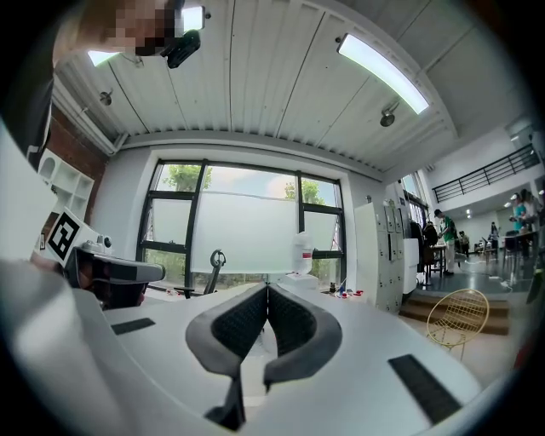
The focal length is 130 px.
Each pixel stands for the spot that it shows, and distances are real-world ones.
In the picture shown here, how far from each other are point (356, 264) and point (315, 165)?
183.5cm

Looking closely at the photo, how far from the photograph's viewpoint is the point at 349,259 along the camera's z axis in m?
2.02

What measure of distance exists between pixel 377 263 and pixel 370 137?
77.91 inches

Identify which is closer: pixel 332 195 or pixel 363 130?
pixel 363 130

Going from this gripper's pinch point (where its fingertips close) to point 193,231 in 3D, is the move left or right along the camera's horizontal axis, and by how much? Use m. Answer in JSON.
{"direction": "left", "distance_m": 1.106}

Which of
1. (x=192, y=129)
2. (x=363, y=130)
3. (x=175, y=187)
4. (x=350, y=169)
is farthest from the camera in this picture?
(x=350, y=169)

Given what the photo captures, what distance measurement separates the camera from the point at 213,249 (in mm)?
1818

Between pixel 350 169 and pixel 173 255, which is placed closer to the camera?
pixel 173 255

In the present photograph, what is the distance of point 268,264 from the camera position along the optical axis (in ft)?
6.39

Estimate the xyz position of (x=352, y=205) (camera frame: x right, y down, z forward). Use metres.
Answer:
(1.496, -0.265, 2.083)

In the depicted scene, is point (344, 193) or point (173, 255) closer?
point (173, 255)

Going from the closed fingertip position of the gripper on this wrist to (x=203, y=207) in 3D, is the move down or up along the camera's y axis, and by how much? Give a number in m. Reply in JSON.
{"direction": "up", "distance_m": 0.258}

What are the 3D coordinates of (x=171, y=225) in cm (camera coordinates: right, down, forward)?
(-157.3, 7.9, 179.4)

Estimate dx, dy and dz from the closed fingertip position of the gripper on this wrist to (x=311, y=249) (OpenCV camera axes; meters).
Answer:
(0.492, 0.279, 1.319)

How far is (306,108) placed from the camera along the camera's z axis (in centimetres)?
133.1

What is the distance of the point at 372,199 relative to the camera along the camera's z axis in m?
2.24

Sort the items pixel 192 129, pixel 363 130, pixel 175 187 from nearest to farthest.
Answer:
1. pixel 363 130
2. pixel 192 129
3. pixel 175 187

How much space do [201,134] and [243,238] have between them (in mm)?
1765

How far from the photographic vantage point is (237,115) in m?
1.48

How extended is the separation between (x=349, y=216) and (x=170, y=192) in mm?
3140

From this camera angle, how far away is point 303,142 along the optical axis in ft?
6.43

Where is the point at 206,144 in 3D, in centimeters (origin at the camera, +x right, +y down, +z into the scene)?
(-99.6, -121.2, 176.4)

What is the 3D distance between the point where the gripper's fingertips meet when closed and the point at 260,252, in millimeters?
1900

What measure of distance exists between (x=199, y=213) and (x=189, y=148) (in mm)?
1059

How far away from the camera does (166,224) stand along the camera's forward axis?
5.845 feet

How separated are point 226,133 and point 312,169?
1.63 meters

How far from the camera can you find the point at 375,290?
54.61 inches
